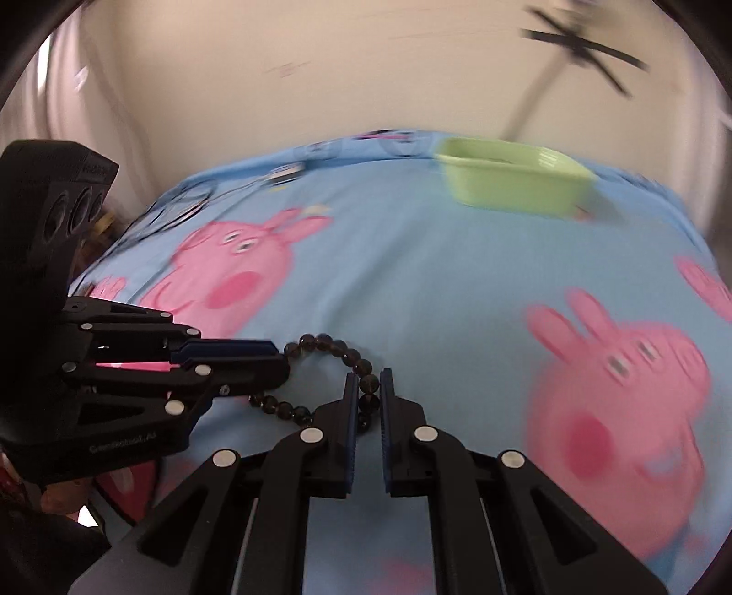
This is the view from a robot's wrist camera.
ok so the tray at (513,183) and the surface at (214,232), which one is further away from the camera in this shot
the surface at (214,232)
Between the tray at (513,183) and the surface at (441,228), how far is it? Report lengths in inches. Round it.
4 inches
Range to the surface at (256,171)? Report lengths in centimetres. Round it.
49 centimetres
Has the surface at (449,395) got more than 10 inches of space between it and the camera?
nope
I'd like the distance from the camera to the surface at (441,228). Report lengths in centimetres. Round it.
23 centimetres
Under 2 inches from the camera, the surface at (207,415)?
nope
